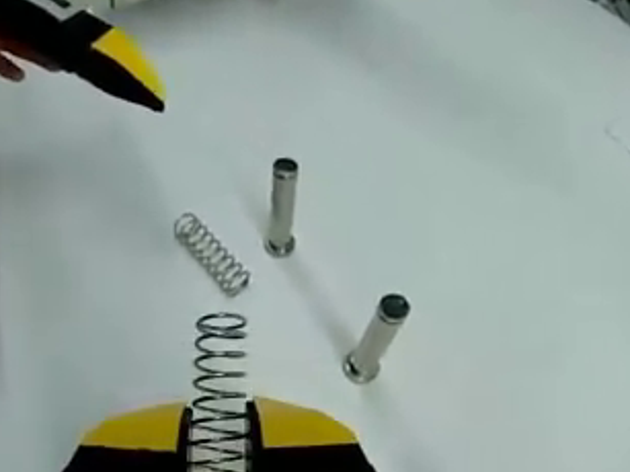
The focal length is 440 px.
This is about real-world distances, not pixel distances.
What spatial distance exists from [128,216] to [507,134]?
0.30 metres

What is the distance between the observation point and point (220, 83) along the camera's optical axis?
0.34m

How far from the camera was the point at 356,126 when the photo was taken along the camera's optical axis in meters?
0.32

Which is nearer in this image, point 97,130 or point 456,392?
point 456,392

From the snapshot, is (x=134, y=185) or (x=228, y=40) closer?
(x=134, y=185)

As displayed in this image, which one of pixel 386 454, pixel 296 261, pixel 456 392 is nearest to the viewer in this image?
pixel 386 454

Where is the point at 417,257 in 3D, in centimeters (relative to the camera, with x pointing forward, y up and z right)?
(24.5, -1.2, 5.9)

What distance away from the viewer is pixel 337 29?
1.432ft

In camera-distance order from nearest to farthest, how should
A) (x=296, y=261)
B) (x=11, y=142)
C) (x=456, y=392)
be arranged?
(x=456, y=392), (x=296, y=261), (x=11, y=142)

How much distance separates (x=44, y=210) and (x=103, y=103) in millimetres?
124

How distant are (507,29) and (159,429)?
2.033 feet

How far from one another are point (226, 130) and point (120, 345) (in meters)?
0.18

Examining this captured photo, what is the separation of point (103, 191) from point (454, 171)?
239 millimetres

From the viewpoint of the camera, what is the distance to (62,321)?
0.19m

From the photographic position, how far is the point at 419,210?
0.884ft

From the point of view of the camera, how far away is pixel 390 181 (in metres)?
0.28

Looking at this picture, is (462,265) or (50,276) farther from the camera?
(462,265)

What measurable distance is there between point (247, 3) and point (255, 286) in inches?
15.93

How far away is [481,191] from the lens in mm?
288

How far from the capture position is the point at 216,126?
305 millimetres

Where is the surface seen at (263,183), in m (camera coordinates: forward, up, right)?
(0.270, 0.033, -0.032)

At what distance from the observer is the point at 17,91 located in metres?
0.33

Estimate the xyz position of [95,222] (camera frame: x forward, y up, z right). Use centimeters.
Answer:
(23.5, 0.8, -13.0)
